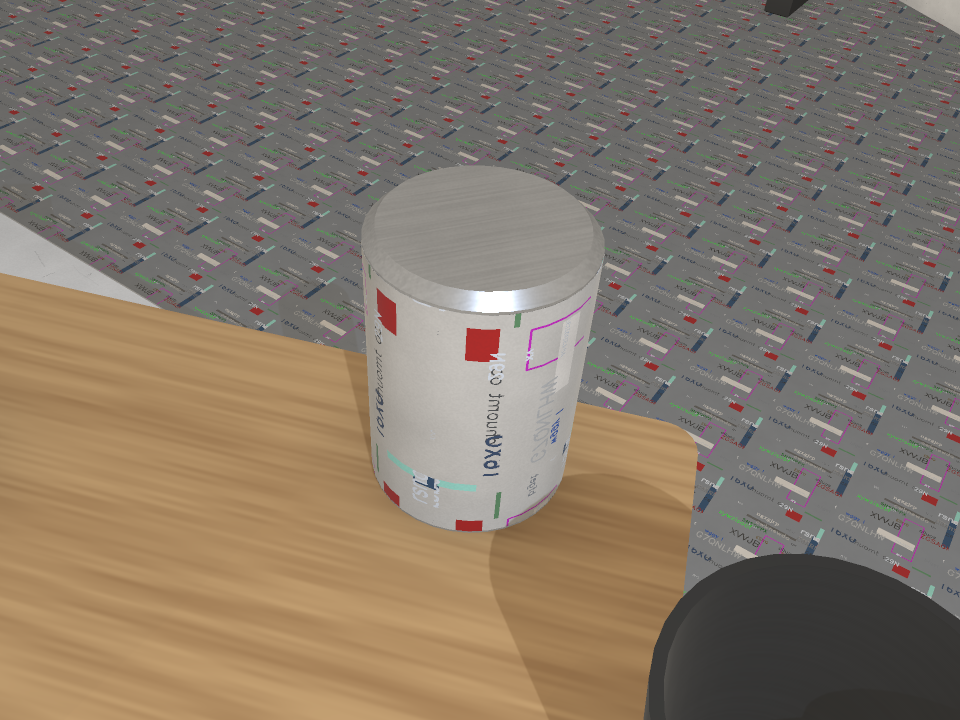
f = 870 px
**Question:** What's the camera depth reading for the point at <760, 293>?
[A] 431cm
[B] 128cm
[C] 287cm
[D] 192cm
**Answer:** D

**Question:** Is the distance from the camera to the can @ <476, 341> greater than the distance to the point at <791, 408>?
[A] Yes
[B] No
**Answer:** B

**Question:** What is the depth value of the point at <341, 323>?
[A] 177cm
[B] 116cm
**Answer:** A

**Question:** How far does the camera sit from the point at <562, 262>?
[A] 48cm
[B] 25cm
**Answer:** B

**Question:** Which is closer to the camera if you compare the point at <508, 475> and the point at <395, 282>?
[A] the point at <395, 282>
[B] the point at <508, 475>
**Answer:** A

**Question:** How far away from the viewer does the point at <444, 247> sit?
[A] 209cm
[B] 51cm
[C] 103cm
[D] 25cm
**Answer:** D

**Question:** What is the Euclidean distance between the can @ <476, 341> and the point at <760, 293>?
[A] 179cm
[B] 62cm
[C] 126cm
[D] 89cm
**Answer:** A

